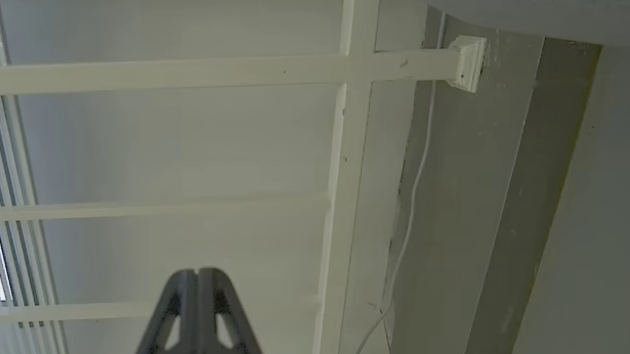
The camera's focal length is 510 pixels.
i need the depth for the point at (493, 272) Maybe 75.9 centimeters.
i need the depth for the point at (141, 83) Maybe 68.3 centimeters.
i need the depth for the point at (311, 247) Maybe 111.3 centimeters.
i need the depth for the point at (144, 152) Maybe 95.4 centimeters.
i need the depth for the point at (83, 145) Maybe 91.6 centimeters.
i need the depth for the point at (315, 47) Maybe 97.7 centimeters.
